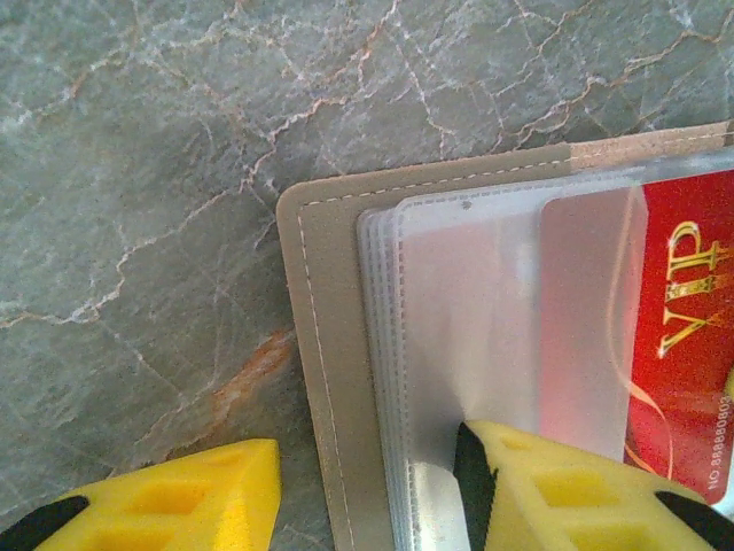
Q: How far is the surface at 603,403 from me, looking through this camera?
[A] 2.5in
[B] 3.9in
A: [B]
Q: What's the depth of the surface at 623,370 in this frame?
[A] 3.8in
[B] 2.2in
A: [A]
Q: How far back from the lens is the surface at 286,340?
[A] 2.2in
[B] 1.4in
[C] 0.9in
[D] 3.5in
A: [D]
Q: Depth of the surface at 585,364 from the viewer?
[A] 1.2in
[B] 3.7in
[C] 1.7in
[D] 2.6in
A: [B]
